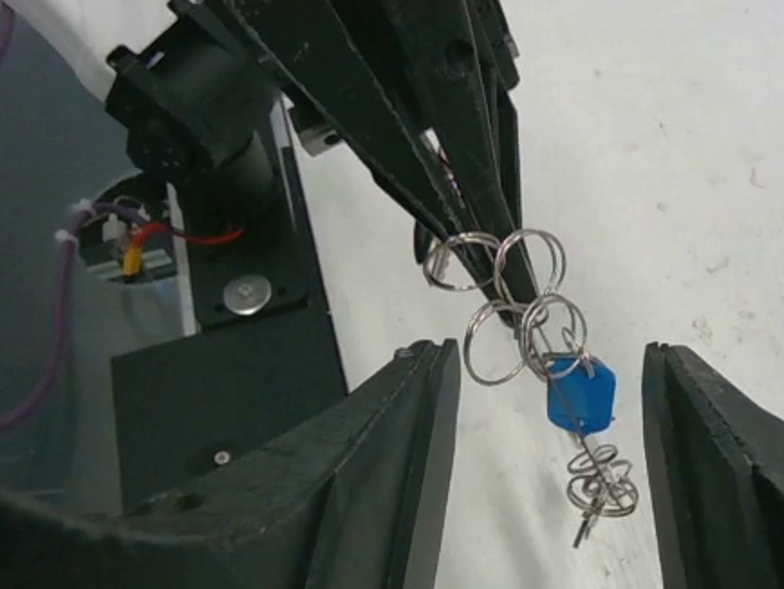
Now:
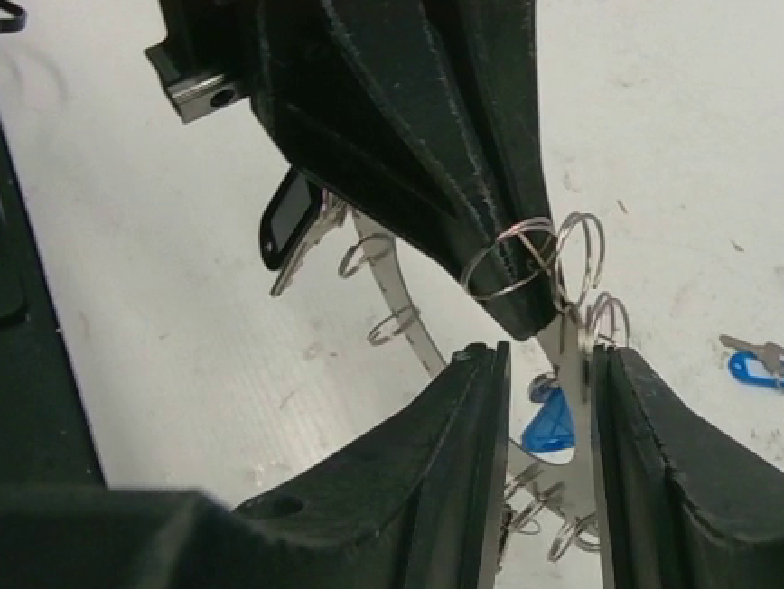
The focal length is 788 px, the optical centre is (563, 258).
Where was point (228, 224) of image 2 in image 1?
hidden
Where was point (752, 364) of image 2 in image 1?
out of view
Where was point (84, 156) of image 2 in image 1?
[349, 179]
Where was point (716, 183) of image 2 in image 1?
out of view
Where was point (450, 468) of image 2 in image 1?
on the gripper
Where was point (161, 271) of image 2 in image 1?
[401, 267]
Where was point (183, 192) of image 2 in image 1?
hidden
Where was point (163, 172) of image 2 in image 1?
hidden
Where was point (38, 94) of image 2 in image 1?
hidden
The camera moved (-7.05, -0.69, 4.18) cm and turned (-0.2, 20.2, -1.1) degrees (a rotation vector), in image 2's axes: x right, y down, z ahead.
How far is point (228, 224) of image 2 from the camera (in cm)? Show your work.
In image 1: hidden, so can't triangulate
Estimated depth ≈ 44.4 cm
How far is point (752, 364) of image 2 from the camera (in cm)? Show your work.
In image 1: out of view, so can't triangulate
Estimated depth ≈ 52.2 cm
